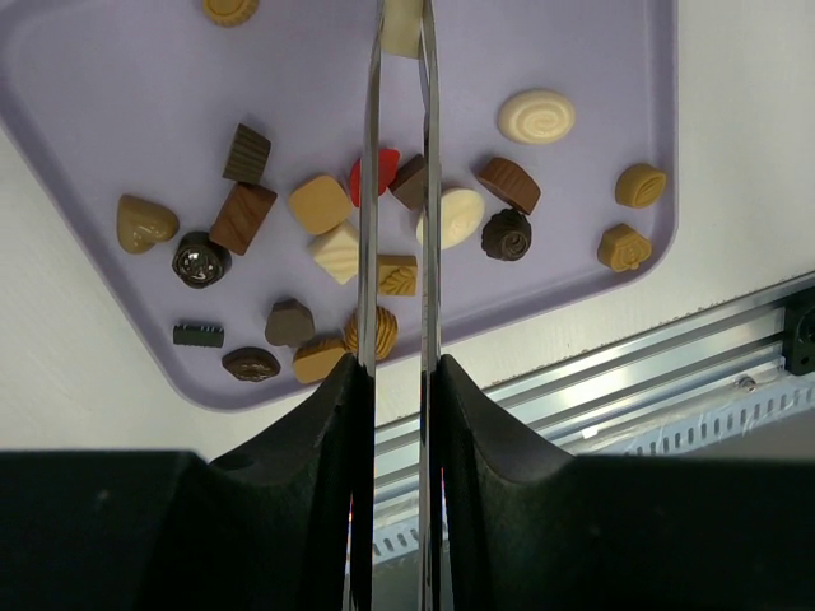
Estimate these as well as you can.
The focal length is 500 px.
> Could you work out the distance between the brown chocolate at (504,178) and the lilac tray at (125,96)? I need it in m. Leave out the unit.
0.181
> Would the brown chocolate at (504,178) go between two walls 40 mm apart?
Yes.
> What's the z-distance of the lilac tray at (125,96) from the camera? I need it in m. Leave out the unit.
0.224
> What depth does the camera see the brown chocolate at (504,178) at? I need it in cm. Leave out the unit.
24.9
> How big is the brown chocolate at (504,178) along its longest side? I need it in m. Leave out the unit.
0.033
